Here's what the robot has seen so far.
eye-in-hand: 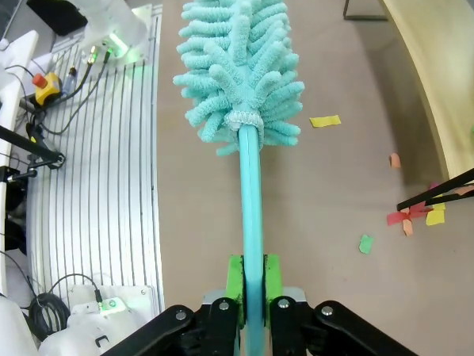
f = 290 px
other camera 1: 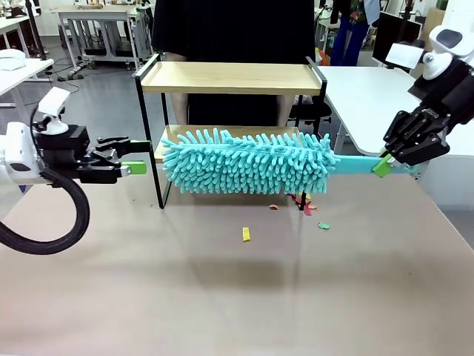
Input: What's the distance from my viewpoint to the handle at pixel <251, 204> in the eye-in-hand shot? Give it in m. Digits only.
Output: 0.143
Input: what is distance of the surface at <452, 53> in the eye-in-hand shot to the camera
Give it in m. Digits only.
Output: 0.292
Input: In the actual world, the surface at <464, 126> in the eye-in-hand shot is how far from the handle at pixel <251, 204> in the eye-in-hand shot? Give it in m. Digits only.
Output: 0.310
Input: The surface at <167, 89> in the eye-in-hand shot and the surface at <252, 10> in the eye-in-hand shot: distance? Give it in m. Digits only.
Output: 0.401
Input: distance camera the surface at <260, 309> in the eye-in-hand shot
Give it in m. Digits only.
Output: 0.133
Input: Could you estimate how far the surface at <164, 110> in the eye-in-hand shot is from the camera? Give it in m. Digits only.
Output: 0.515
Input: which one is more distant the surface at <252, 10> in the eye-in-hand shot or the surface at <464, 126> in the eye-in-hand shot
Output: surface at <464, 126> in the eye-in-hand shot
